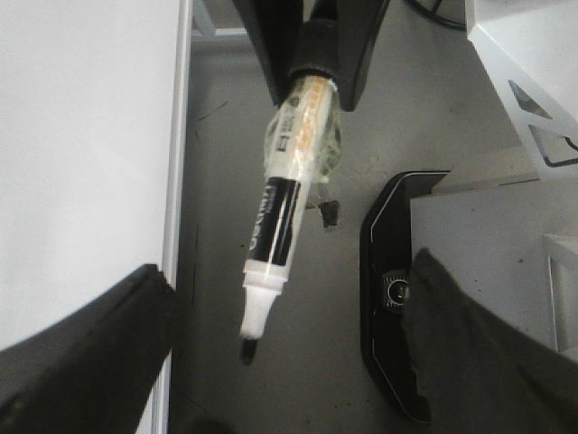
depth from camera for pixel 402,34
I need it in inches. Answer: 47 inches
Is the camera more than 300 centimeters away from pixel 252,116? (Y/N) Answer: N
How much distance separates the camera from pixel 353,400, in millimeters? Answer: 1024 millimeters
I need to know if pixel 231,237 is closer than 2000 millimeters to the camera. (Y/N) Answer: Y
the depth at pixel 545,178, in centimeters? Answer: 54 centimeters
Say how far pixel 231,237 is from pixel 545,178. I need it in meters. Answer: 0.74 meters
